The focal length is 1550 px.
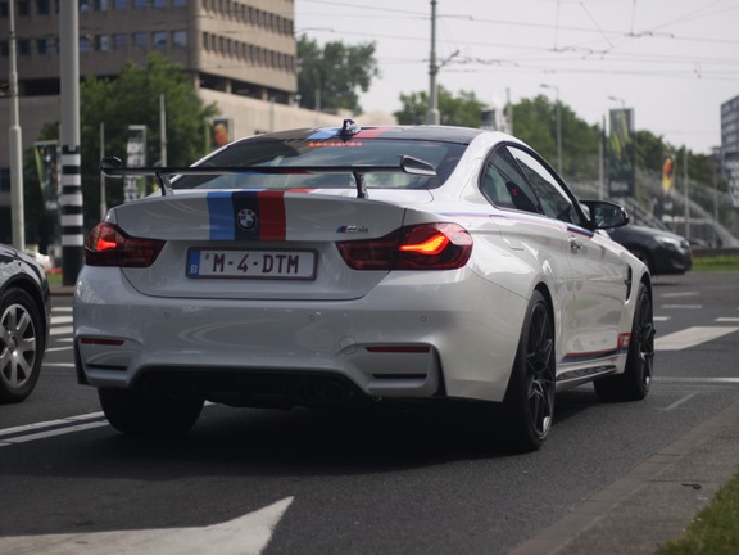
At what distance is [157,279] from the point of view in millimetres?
6555

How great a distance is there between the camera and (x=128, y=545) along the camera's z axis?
485 cm

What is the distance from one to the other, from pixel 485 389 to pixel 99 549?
2.24 metres

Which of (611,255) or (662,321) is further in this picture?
(662,321)

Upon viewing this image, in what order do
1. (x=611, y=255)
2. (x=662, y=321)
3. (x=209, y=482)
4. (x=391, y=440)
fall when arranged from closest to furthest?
1. (x=209, y=482)
2. (x=391, y=440)
3. (x=611, y=255)
4. (x=662, y=321)

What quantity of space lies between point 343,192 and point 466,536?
75.2 inches

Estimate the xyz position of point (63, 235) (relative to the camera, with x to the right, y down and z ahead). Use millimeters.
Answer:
(-5473, -746, 27770)

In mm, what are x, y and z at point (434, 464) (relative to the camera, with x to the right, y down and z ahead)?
(279, 804, 6687)

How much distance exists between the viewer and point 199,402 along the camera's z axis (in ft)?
25.2

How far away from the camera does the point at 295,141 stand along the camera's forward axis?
7.52 meters

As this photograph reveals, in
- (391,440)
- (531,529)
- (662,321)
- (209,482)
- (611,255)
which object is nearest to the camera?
(531,529)

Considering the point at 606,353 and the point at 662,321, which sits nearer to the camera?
the point at 606,353

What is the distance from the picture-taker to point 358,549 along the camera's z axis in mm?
4828

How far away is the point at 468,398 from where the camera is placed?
255 inches

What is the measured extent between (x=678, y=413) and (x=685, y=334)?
6.97 metres

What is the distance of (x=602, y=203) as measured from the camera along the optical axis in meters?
8.95

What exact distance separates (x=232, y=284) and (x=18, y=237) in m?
30.6

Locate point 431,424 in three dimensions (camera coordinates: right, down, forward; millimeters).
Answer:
(326, 770, 8140)

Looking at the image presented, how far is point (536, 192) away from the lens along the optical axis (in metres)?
7.97

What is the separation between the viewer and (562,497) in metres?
5.84

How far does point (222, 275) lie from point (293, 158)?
99cm

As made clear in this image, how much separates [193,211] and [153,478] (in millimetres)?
1122

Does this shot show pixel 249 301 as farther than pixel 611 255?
No
